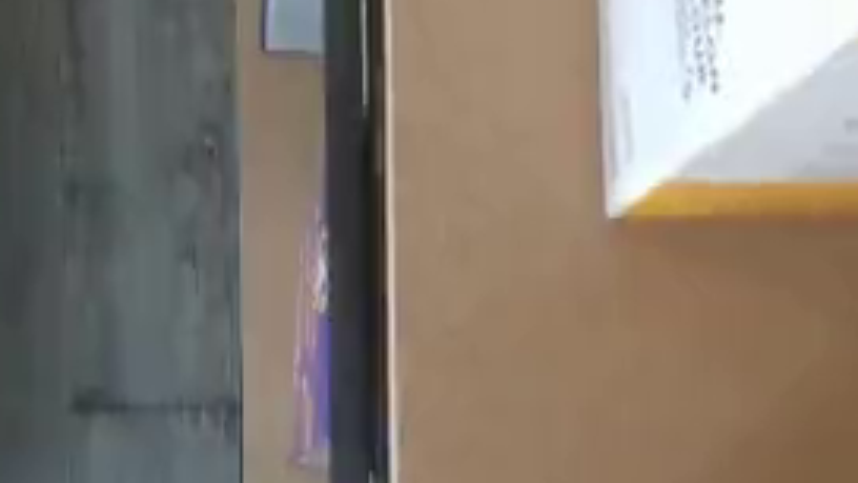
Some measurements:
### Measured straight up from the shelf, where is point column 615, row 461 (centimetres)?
approximately 0.0 cm

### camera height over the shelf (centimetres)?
approximately 24.9 cm

